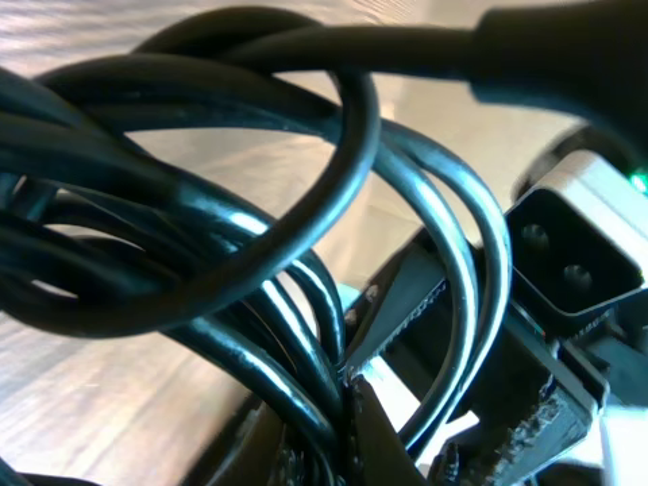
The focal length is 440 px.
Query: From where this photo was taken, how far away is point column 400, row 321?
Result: approximately 6.4 inches
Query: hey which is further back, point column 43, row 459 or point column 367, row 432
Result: point column 43, row 459
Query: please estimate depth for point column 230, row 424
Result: approximately 21.7 inches
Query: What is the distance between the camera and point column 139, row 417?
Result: approximately 12.8 inches
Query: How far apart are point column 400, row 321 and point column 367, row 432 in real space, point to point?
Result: approximately 3.8 inches
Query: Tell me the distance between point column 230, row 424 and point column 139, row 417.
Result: approximately 9.7 inches
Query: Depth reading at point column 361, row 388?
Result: approximately 3.3 inches
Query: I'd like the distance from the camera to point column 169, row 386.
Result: approximately 13.9 inches
